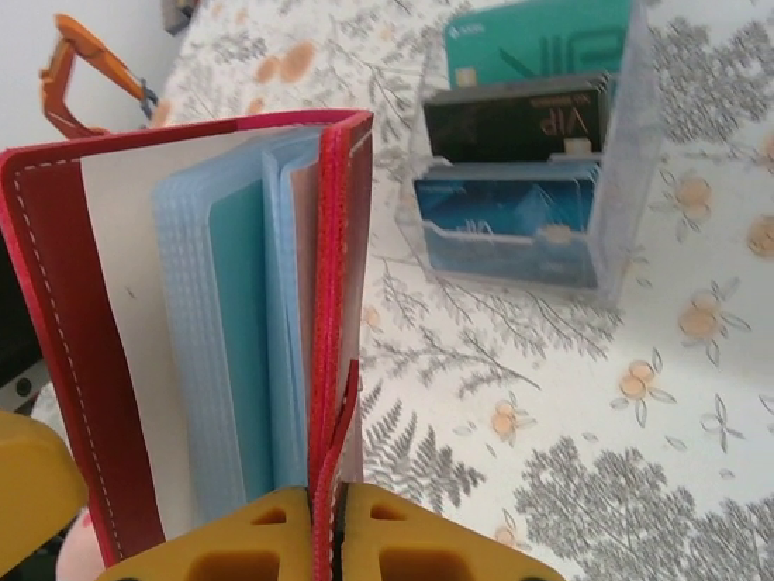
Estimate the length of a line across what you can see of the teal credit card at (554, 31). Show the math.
Real span ≈ 8.4 cm
Edge pixels: (444, 43), (627, 24)
Span in the image = √((627 - 444)² + (43 - 24)²) = 184 px
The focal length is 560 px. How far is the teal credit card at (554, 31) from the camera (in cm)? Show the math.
Depth = focal length · real span / span in the image = 560 · 8.4 / 184 = 25.6 cm
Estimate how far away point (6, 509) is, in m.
0.078
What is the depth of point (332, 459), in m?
0.077
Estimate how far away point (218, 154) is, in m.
0.108
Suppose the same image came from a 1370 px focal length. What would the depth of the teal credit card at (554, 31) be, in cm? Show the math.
Depth = focal length · real span / span in the image = 1370 · 8.4 / 184 = 62.5 cm
